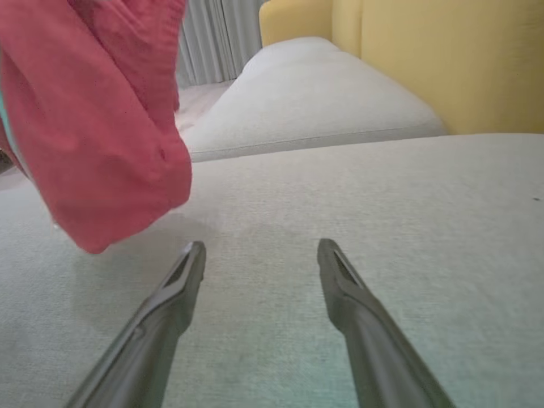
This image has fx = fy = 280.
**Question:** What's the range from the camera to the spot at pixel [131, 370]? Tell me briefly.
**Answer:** 5.6 cm or so.

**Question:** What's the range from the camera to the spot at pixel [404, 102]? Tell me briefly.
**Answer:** 60.9 cm or so.

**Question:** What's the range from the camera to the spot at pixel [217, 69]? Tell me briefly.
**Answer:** 347.4 cm or so.

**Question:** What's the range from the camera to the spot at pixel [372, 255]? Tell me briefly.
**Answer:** 19.8 cm or so.

